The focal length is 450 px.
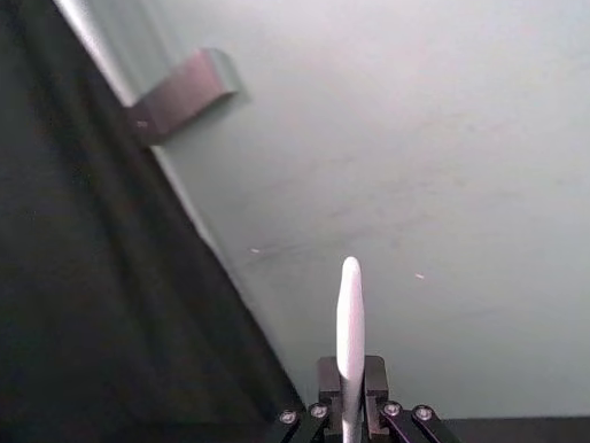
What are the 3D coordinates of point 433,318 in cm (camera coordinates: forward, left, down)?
(80.8, -25.0, 17.5)

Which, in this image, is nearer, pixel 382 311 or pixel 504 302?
pixel 504 302

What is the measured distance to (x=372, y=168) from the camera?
0.753 m

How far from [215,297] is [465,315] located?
0.516m

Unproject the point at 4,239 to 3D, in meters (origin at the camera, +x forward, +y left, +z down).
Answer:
(0.835, 0.520, 0.031)

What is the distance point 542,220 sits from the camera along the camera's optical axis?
647 millimetres

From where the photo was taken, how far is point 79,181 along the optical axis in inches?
35.73

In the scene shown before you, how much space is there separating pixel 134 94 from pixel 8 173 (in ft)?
0.904

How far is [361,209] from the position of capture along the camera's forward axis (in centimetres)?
79.7

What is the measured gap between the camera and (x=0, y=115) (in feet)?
2.785

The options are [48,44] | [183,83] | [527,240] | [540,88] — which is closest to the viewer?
[540,88]

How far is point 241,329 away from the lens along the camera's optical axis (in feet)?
3.293

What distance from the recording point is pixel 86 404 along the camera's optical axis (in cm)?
89.8

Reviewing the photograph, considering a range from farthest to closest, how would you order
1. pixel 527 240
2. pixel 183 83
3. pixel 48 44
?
1. pixel 48 44
2. pixel 183 83
3. pixel 527 240

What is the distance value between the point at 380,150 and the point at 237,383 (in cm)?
62.1

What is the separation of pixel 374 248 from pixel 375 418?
26.85 inches

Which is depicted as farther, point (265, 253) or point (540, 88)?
point (265, 253)

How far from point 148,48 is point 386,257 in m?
0.611

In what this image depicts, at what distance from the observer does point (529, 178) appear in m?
0.633

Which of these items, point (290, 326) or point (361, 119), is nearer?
point (361, 119)

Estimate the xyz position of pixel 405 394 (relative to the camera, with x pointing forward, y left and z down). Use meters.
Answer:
(0.913, -0.224, 0.348)

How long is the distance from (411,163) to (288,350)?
1.775ft

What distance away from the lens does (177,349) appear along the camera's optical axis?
98.5 cm
